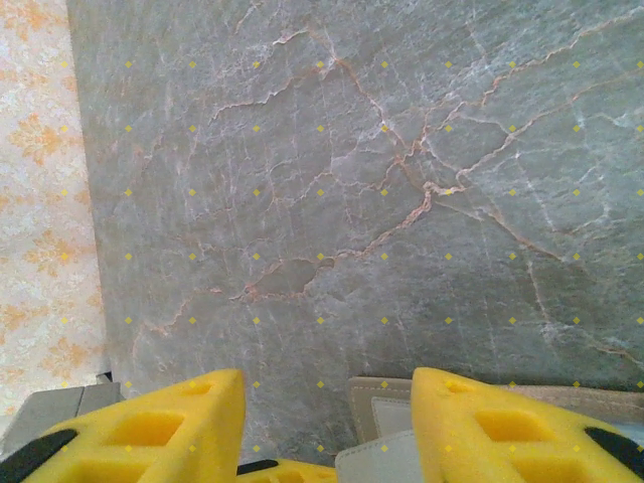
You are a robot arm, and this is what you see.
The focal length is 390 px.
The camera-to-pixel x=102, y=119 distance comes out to 381 millimeters.
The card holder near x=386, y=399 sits 153 millimeters from the camera.
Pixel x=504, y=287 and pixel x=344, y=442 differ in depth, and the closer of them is pixel x=504, y=287.
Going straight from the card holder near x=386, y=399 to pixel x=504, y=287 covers 68 millimeters.
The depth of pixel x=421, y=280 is 136 millimeters.
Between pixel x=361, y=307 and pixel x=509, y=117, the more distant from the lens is pixel x=361, y=307.
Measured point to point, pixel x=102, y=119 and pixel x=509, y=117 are 393 millimeters apart.
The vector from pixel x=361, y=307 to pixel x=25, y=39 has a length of 541 millimeters.
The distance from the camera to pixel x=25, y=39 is 459 millimeters.
